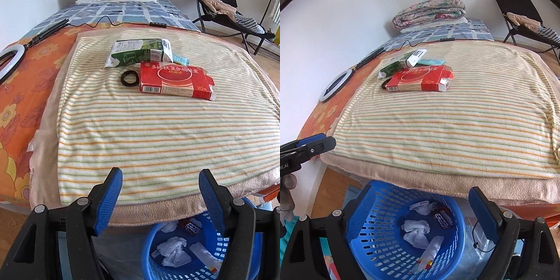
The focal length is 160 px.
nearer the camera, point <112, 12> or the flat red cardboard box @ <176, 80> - the flat red cardboard box @ <176, 80>
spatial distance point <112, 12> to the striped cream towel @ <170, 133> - 87.9 centimeters
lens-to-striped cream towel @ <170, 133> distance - 23.6 centimeters
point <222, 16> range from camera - 67.9 centimeters
